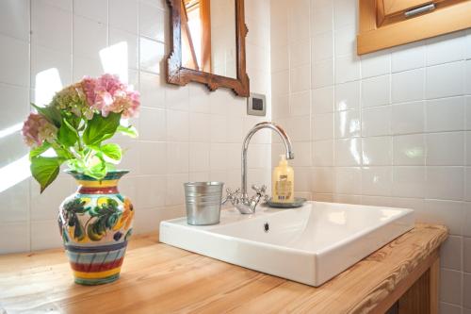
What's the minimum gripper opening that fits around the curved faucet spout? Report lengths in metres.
0.16 meters
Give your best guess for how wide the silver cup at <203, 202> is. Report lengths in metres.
0.09 meters
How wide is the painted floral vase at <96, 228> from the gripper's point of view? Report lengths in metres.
0.15 meters
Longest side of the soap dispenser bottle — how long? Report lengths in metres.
0.16 meters
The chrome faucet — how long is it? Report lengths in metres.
0.29 meters
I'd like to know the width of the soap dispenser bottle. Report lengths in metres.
0.07 meters
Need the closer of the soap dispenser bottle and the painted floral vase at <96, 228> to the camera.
The painted floral vase
